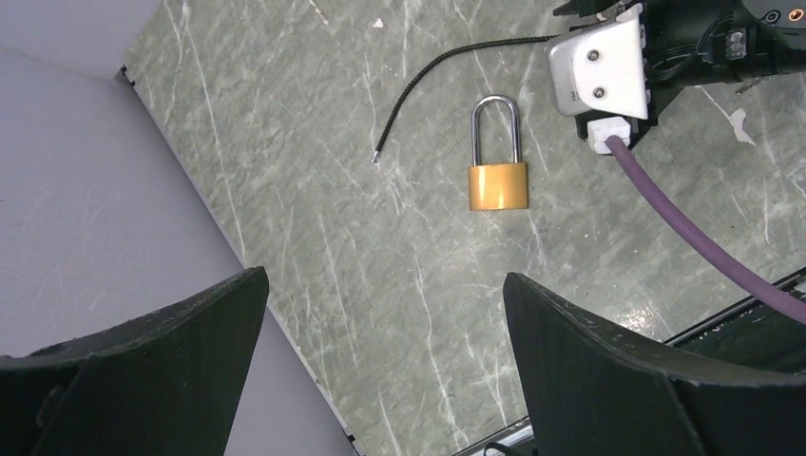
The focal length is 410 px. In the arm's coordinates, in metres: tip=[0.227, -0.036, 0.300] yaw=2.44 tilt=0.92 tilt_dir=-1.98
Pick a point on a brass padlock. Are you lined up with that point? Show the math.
Brass padlock: at (496, 180)
Spot straight below the gripper: (497, 242)
Offset right in the image ~ 0.001 m
Offset up in the image ~ 0.061 m
Image right, in the arm's axes = (cos(yaw), sin(yaw)) = (cos(2.44), sin(2.44)) = (-0.764, 0.645)
Image up, in the arm's axes = (-sin(yaw), cos(yaw)) = (-0.645, -0.764)
Move = offset right * image right + offset up * image up = 0.001 * (-0.764, 0.645) + 0.061 * (-0.645, -0.764) = (-0.040, -0.046) m
Target = tip + move = (0.227, -0.036) + (-0.040, -0.046) = (0.187, -0.082) m
Length of the move = sqrt((-0.040)**2 + (-0.046)**2) = 0.061 m
Lined up (within 0.02 m)? 0.061 >= 0.02, so no
